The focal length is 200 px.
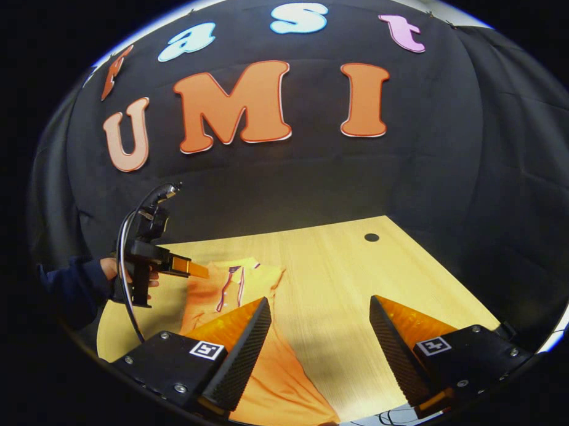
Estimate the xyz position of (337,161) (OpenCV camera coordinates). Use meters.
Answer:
(0.166, -0.187, 0.597)

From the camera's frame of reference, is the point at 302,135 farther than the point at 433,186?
No

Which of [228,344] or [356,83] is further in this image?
[356,83]

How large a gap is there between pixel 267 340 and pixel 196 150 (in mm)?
588

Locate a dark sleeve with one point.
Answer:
(76, 288)

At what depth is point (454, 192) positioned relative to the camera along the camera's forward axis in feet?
2.029

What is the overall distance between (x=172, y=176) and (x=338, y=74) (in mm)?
633

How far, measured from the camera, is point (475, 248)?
1.749ft

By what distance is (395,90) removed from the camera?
1.508 ft

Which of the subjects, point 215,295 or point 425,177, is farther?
point 425,177

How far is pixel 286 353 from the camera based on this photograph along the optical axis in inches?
10.29

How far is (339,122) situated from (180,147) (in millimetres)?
496

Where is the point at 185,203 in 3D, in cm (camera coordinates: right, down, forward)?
(-34.8, -4.0, 63.4)

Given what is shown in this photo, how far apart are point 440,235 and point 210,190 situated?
3.185ft

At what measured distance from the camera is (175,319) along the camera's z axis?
1.114 ft

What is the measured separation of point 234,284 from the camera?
452 millimetres

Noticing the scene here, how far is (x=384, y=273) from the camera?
1.398 ft

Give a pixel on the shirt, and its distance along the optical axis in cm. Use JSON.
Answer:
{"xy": [235, 284], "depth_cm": 45.1}

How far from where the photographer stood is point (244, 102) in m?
0.480
